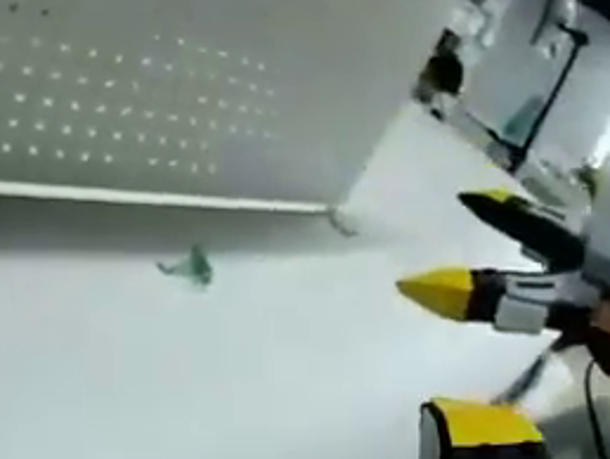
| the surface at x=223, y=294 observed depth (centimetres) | 47 |
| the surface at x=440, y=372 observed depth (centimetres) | 58 |
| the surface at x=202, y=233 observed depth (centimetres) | 53 |
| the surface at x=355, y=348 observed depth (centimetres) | 52 |
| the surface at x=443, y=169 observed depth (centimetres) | 140 |
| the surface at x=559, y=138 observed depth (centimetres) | 406 |
